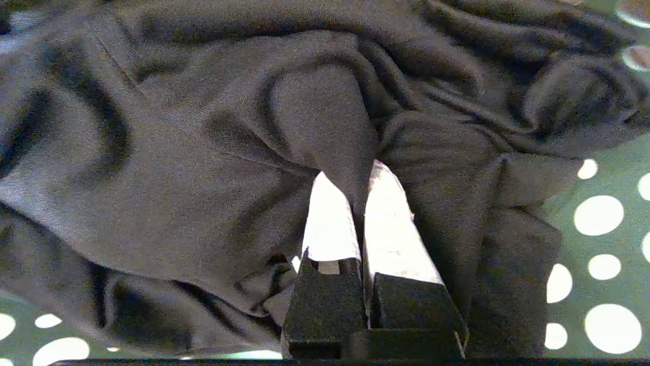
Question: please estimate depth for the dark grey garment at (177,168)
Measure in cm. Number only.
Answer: 15.0

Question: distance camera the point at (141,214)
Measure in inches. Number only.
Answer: 6.0

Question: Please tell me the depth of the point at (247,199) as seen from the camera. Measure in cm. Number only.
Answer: 15.0

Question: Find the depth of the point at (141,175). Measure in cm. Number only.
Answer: 15.1

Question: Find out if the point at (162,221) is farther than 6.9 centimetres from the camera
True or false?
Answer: True.

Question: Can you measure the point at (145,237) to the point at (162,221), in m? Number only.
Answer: 0.011

